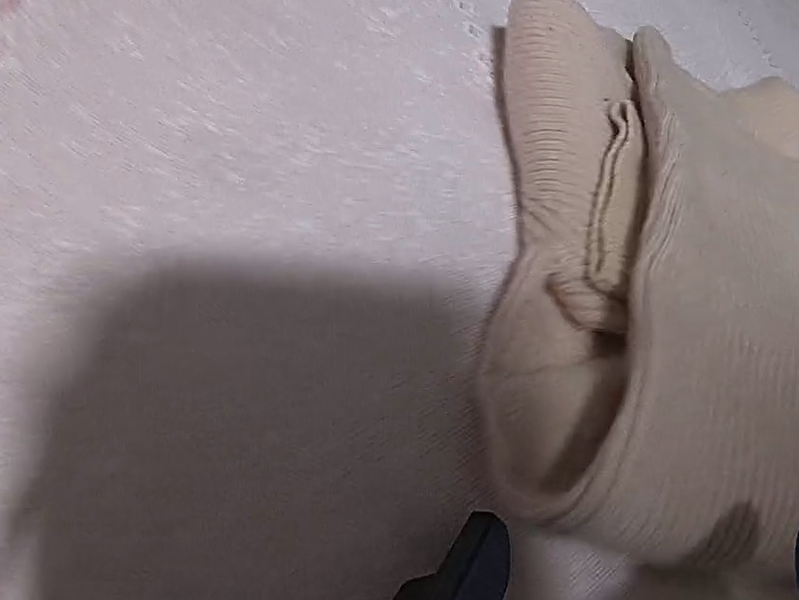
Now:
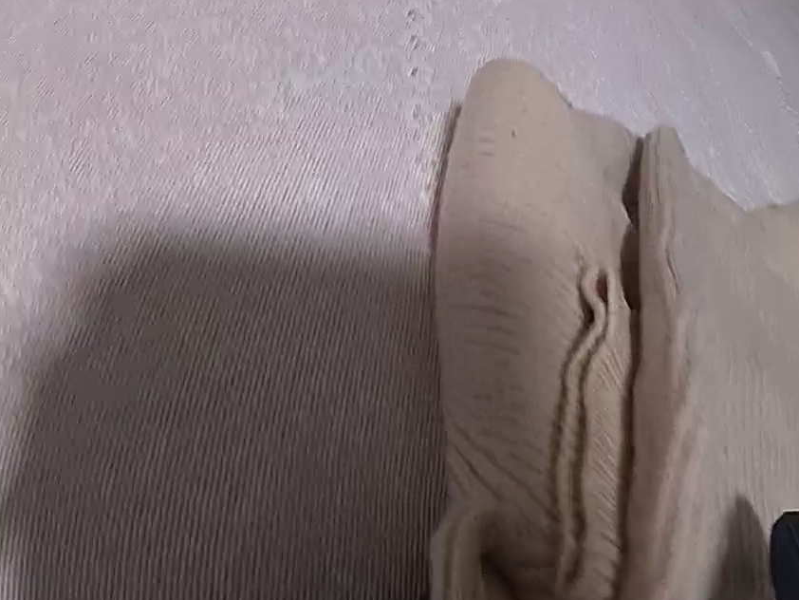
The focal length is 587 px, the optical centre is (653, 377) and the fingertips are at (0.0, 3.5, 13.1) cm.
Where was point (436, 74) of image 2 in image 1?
[476, 7]
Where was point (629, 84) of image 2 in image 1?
[614, 12]
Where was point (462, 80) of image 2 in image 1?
[497, 8]
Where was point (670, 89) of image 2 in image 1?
[646, 14]
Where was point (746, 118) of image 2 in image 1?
[705, 34]
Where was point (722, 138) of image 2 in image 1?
[692, 47]
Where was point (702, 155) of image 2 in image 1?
[678, 57]
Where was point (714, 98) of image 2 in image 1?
[677, 20]
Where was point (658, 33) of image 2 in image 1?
out of view
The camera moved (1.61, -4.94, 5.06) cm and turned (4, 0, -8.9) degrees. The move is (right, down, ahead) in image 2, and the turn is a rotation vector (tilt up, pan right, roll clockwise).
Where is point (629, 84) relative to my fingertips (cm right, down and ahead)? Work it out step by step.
Same point in image 1: (614, 12)
Lens distortion: too large to triangulate
Depth by eye ≈ 21.5 cm
Right of the camera ≈ -0.9 cm
Down from the camera ≈ -11.7 cm
Offset = (right, down, depth) - fingertips = (-0.9, -11.7, 21.5) - (0.0, 3.5, 13.1) = (-0.9, -15.2, 8.4) cm
Between the fingers? no
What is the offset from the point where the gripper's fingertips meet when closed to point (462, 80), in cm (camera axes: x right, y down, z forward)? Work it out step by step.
Same point in image 1: (497, 8)
Lens distortion: significant, but it mostly cancels in the depth
Without the rotation = (497, 8) rotated by (-4, 0, 8.9) degrees = (557, 44)
Parallax in x = 557 - 462 = 95 px
Pixels from centre = 557 - 653 = -96 px
Depth = (focal length · move right - pixels from centre · move ahead) / parallax = (587 · 1.61 - (-96) · 5.06) / 95 = (945.07 - (-485.76)) / 95 = 1430.83 / 95 = 15.1 cm
Right of the camera ≈ -5.6 cm
Down from the camera ≈ -8.8 cm
Offset = (right, down, depth) - fingertips = (-5.6, -8.8, 15.1) - (0.0, 3.5, 13.1) = (-5.6, -12.3, 2.0) cm
Between the fingers? no
